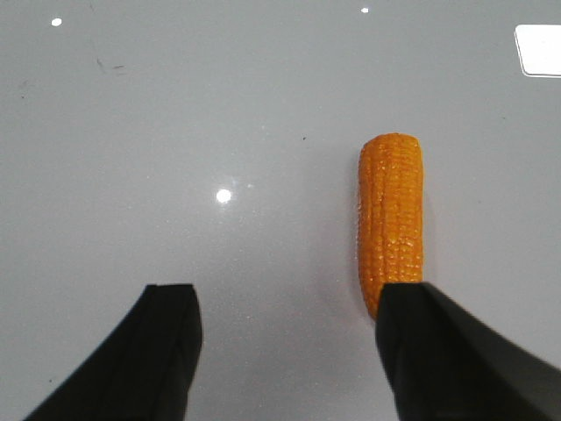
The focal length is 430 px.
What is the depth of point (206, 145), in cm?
36.5
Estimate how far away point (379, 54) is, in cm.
40.2
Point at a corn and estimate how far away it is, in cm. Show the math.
Position in the image: (390, 166)
Endpoints: (358, 226), (422, 226)
Size in the image = 422 - 358 = 64 px
Real size: about 3.9 cm
Depth = focal length * real size / size in the image = 430 * 3.9 / 64 = 26.2 cm
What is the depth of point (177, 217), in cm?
33.2
